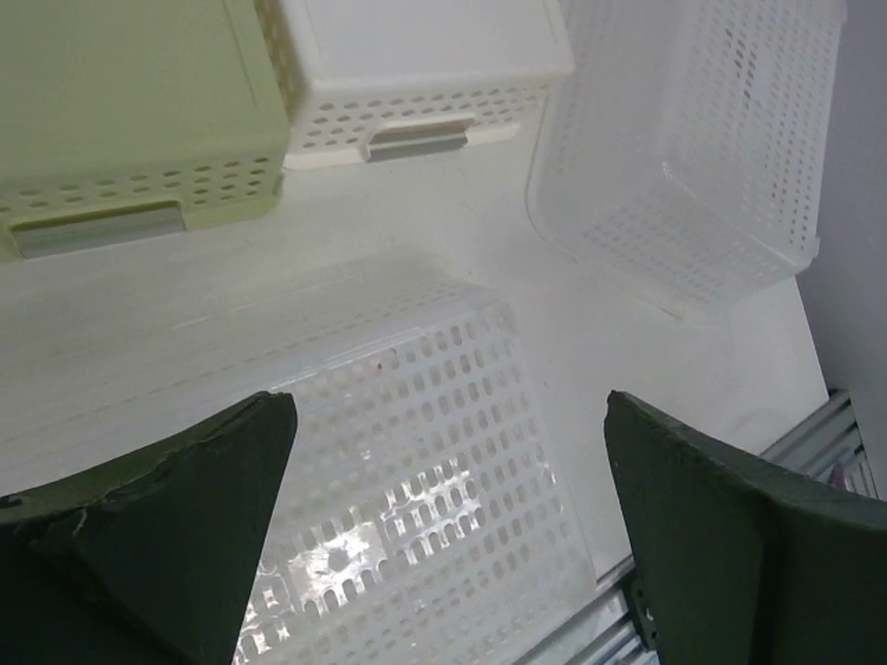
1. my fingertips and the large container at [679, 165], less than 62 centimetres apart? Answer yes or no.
Yes
